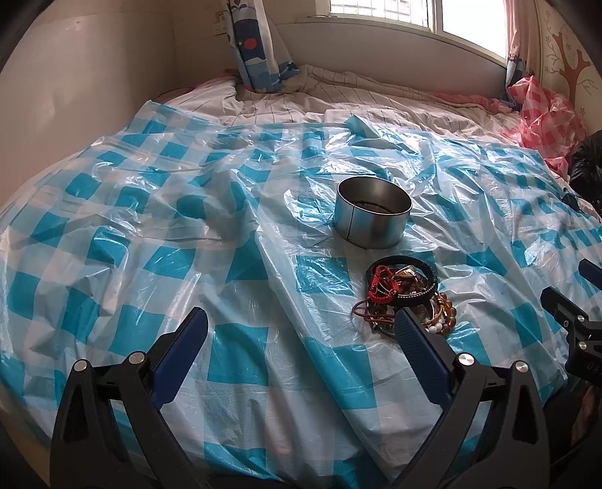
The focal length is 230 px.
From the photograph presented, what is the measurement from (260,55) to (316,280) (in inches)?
38.12

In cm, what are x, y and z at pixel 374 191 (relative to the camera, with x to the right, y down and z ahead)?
(11.0, -7.8, 31.8)

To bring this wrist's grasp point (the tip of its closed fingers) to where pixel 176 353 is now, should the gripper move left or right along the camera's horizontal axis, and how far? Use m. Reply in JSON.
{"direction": "left", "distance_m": 0.048}

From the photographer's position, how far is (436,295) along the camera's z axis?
0.656 feet

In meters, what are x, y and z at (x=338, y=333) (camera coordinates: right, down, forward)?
(0.033, 0.073, 0.182)

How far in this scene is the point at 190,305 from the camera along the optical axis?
0.703ft

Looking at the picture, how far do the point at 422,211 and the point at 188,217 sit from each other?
347mm

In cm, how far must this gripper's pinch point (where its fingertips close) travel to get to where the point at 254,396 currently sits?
8.9

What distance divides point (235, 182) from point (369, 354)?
0.941ft

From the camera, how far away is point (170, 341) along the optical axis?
76 millimetres

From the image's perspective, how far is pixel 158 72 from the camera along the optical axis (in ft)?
2.36

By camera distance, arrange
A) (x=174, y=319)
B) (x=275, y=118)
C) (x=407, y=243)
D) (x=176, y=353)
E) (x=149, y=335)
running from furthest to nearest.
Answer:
(x=275, y=118), (x=407, y=243), (x=174, y=319), (x=149, y=335), (x=176, y=353)

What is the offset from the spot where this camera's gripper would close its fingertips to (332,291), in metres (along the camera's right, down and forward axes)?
(0.032, 0.010, 0.090)

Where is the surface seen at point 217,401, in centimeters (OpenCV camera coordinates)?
(-6.5, 12.4, 14.5)

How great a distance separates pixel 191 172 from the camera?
437 mm

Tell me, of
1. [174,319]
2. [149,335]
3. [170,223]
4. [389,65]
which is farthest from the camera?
[389,65]

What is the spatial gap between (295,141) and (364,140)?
171mm

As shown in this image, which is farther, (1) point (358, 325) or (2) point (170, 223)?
(2) point (170, 223)

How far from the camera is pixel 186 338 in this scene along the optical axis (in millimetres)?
84

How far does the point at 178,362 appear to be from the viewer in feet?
0.24

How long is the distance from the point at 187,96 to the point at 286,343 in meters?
0.81

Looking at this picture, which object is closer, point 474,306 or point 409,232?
point 474,306

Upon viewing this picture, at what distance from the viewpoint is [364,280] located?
23.8cm

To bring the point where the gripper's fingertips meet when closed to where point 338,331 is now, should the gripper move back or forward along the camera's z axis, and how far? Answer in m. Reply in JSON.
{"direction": "forward", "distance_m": 0.053}

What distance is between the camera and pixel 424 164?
0.42m

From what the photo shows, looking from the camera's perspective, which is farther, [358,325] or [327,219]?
[327,219]

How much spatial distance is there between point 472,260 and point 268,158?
1.393ft
